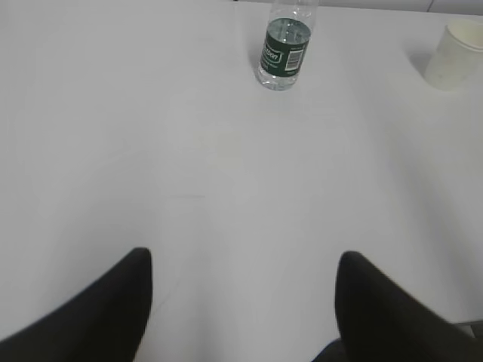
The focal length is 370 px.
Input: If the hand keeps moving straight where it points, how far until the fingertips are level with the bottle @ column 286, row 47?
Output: 0.397 meters
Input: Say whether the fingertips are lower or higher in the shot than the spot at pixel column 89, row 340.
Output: higher
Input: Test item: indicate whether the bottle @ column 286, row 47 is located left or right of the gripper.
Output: right
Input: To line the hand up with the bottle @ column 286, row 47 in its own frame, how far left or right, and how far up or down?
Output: 0.052 meters to the right, then 0.046 meters up
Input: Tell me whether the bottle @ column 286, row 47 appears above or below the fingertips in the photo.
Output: above
